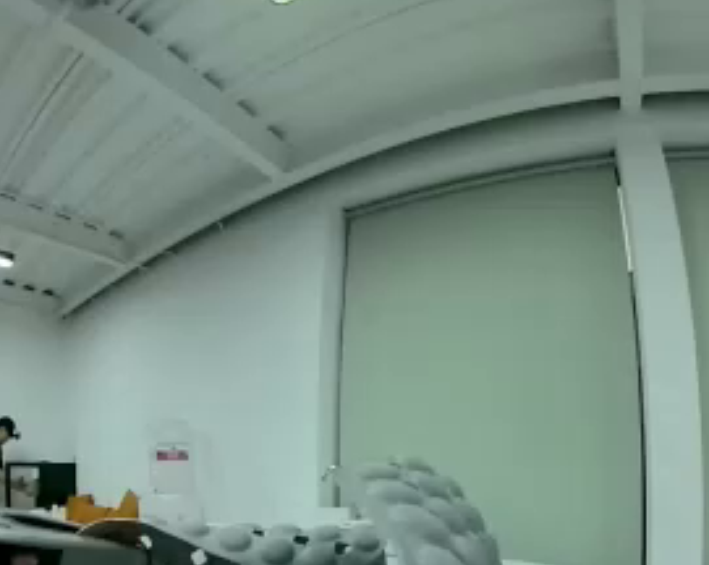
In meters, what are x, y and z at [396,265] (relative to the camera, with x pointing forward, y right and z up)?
(2.224, 0.221, 0.095)

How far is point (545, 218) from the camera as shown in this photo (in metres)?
1.874

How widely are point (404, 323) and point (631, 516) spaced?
1441mm

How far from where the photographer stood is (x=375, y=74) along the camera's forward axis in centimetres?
204.5

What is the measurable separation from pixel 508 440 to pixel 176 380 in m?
2.236

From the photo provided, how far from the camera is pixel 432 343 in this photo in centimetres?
192.5

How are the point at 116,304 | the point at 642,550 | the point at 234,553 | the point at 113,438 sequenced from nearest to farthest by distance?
the point at 234,553
the point at 642,550
the point at 113,438
the point at 116,304

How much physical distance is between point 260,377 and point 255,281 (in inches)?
24.29

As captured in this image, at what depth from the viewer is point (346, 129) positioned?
237.1 centimetres

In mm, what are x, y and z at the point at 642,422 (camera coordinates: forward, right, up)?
(1272, 1175, -511)

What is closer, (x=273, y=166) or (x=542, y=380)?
(x=542, y=380)

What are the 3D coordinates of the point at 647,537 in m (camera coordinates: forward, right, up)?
(1.003, 1.099, -0.919)

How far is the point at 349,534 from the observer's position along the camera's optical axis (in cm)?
26.0

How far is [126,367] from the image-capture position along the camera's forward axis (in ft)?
10.439

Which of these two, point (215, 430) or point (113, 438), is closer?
point (215, 430)

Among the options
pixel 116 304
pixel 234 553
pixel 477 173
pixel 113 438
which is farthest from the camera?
pixel 116 304

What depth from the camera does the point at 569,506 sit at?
4.225 feet

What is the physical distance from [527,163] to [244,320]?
5.949 feet

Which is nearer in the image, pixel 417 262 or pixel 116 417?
pixel 417 262

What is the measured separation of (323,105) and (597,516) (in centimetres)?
244.2

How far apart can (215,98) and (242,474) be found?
1.993 m

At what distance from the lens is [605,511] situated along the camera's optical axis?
3.935 feet

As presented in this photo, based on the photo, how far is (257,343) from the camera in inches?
93.35
